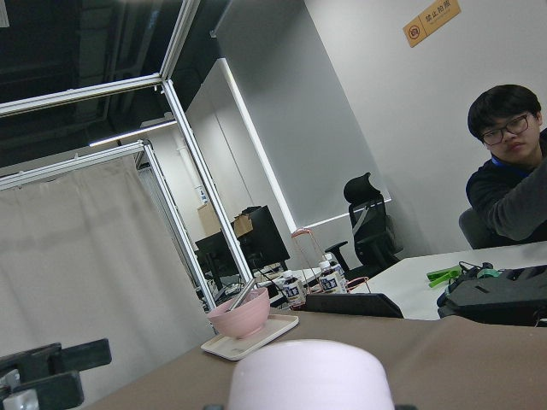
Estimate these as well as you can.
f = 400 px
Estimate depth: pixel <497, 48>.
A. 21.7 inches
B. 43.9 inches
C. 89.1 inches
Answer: C. 89.1 inches
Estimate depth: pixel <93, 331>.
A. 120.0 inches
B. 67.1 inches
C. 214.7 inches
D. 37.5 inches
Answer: B. 67.1 inches
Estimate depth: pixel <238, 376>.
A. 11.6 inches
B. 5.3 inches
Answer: B. 5.3 inches
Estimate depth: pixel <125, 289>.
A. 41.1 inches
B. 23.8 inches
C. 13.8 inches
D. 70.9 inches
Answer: D. 70.9 inches
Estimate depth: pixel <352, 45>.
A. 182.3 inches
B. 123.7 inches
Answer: B. 123.7 inches
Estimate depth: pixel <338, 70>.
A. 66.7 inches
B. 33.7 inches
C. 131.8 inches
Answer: C. 131.8 inches
